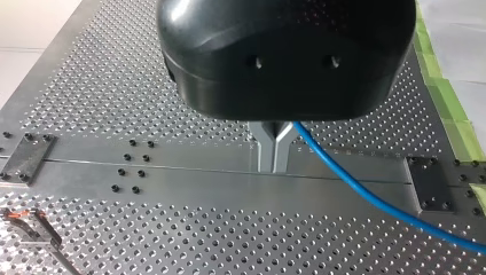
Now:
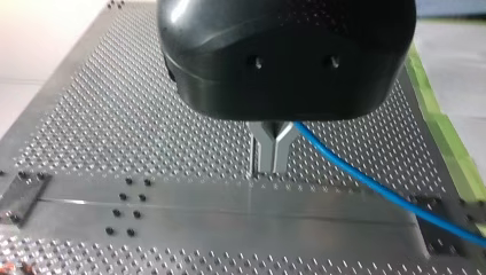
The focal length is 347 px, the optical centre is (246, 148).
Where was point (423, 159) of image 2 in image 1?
[422, 122]
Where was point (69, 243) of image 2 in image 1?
[77, 200]
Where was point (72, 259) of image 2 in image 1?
[81, 214]
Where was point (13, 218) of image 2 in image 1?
[22, 176]
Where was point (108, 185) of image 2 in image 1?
[112, 146]
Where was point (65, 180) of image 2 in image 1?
[71, 142]
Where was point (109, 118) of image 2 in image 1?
[111, 82]
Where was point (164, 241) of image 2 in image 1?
[168, 197]
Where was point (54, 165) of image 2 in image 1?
[59, 127]
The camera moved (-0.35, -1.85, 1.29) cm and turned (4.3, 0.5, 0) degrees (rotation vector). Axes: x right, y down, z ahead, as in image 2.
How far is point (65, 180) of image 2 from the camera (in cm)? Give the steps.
In image 1: (71, 142)
Lens distortion: small
Without the rotation = (71, 142) rotated by (-4.3, -0.5, 0) degrees = (67, 168)
Disparity in y = 168 − 180 = -12 px
Pixels from centre = 168 − 148 = 20 px
Depth = (focal length × move down − pixels from centre × move ahead) ÷ disparity = (347 × (-1.85) − 20 × 1.29) ÷ (-12) = (-641.95 − 25.8) ÷ (-12) = -667.75 ÷ (-12) = 55.6 cm
